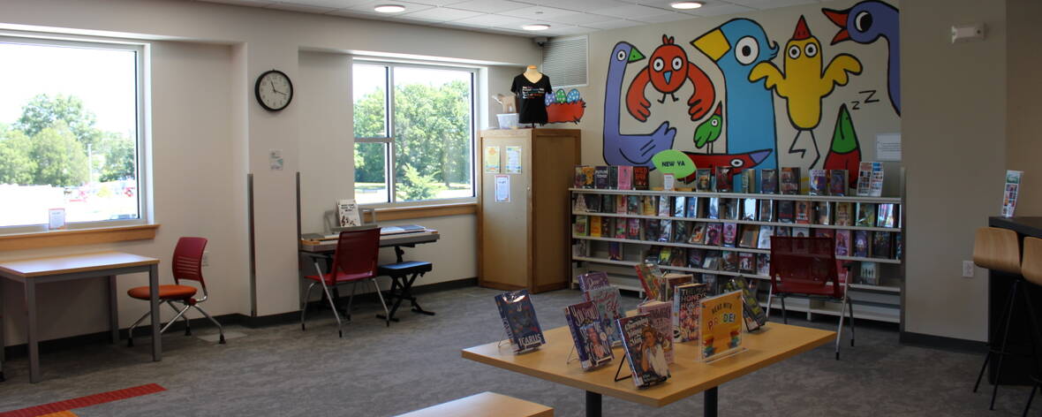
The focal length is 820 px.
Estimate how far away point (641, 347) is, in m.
2.854
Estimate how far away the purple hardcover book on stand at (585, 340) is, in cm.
305.5
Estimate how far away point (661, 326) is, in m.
3.061
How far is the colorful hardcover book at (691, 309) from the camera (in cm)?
348.8
